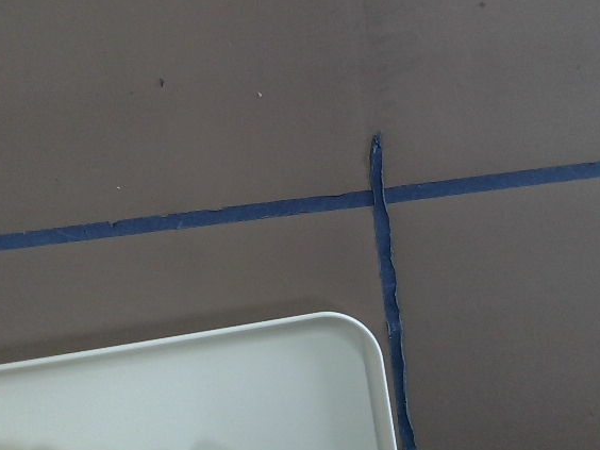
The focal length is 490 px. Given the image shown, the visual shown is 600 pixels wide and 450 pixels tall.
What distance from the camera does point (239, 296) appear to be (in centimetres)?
30.9

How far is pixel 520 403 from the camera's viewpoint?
0.31 metres

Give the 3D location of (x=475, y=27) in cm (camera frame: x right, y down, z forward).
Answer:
(10.9, -12.3, 30.7)

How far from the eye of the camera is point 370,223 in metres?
0.31

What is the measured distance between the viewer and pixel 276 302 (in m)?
0.31

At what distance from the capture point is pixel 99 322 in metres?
0.31

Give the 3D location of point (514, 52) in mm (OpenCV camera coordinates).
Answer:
(133, -107, 307)

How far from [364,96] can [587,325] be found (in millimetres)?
203

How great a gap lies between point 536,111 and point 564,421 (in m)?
0.20

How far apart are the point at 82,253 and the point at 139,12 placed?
0.15 m

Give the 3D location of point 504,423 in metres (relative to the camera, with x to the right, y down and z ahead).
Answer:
(0.131, 0.127, 0.310)

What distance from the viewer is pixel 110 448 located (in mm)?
309

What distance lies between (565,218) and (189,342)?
0.814ft

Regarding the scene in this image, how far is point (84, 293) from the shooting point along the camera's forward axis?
310 millimetres

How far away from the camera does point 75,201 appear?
30.9cm

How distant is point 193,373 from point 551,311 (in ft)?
0.75

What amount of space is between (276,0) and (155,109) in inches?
3.91

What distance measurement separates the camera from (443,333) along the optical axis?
1.014 feet
